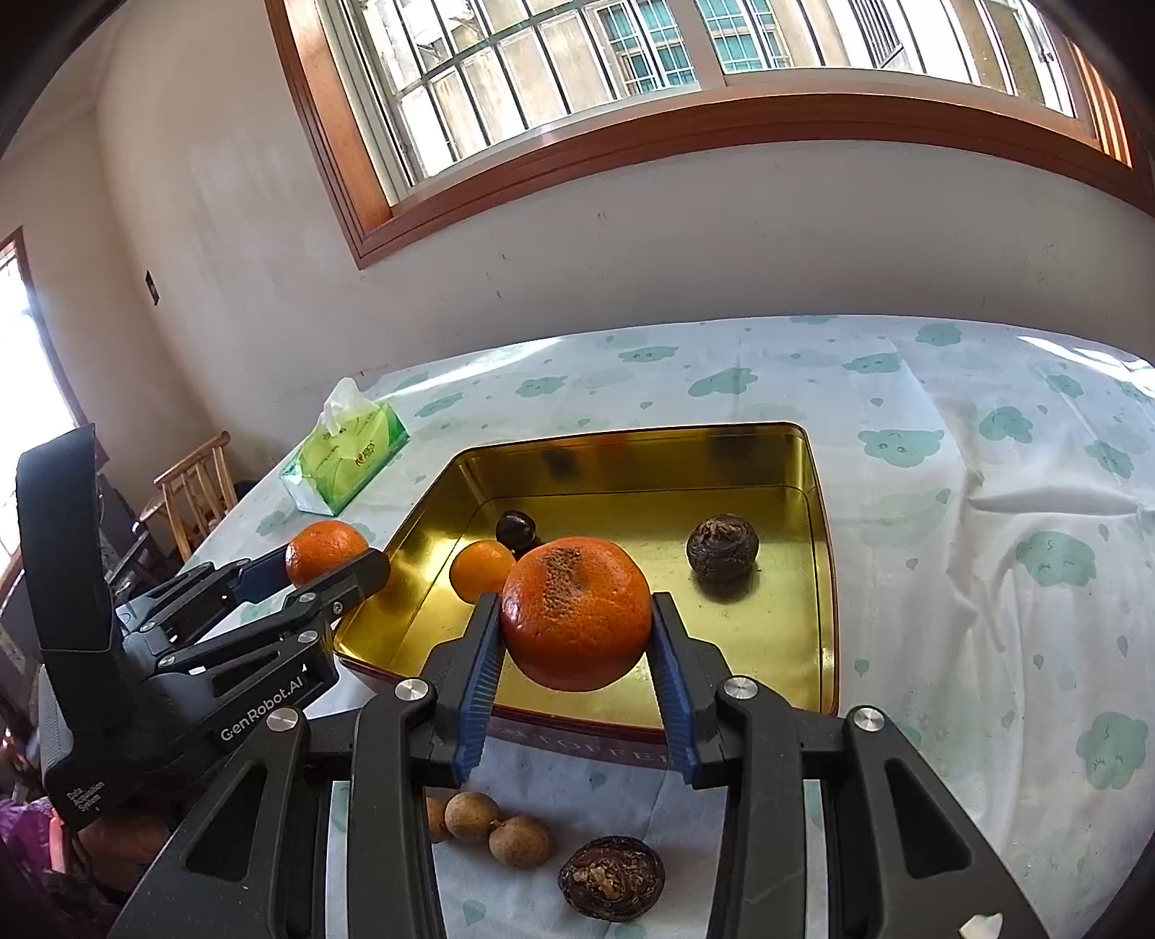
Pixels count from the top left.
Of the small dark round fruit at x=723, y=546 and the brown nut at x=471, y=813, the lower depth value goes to the brown nut.
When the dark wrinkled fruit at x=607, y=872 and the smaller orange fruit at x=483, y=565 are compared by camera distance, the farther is the smaller orange fruit.
